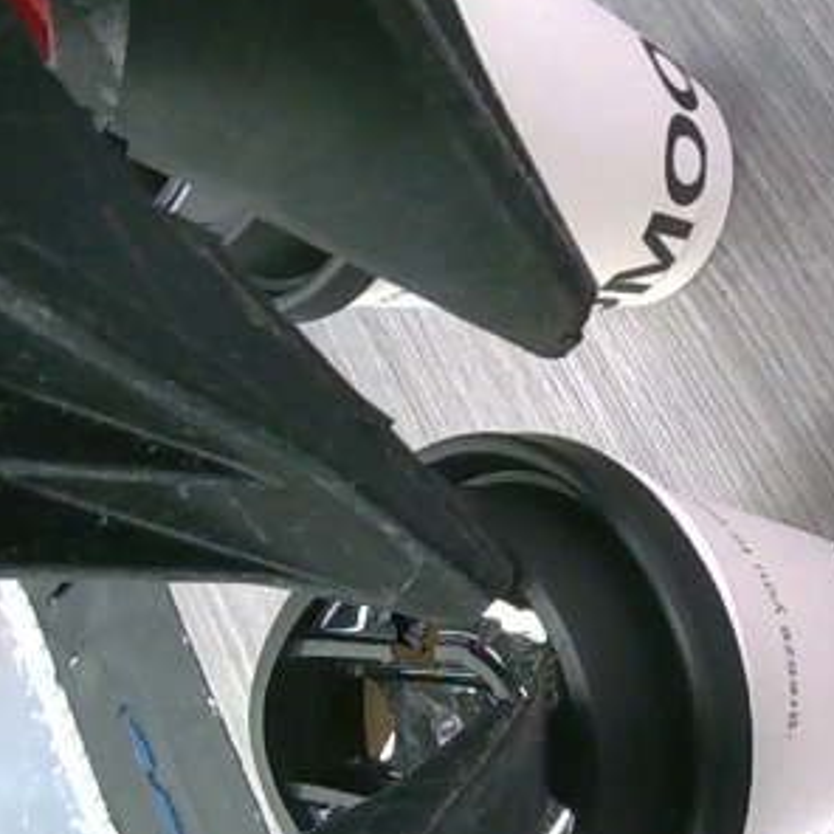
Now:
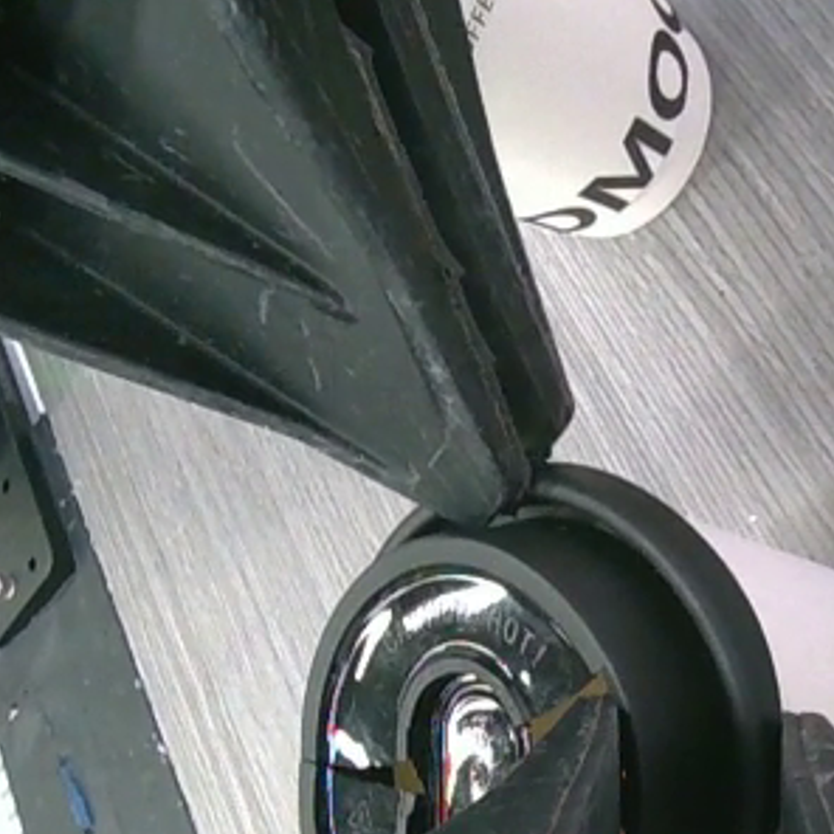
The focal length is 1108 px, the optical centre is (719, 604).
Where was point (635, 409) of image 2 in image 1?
[640, 407]
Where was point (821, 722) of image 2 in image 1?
moved
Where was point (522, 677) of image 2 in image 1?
moved
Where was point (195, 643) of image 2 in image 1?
[235, 606]
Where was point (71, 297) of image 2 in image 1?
moved
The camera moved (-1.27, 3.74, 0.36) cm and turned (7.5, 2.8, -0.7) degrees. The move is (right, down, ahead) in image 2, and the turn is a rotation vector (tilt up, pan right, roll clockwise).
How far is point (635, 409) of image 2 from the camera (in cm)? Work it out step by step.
Same point in image 1: (640, 407)
Lens distortion: small
Corrected for the turn = (640, 407) rotated by (-7.5, -2.8, 0.7) degrees = (588, 552)
Parallax in y = 552 − 409 = 143 px
Pixels from centre = 552 − 604 = -52 px
Depth = (focal length × move down − pixels from centre × move ahead) ÷ parallax = (1108 × 3.74 − (-52) × 0.36) ÷ 143 = (4143.92 − (-18.72)) ÷ 143 = 4162.64 ÷ 143 = 29.1 cm
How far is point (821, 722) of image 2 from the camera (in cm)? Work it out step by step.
Same point in image 1: it moved, so can't triangulate
Estimated depth ≈ 13.5 cm
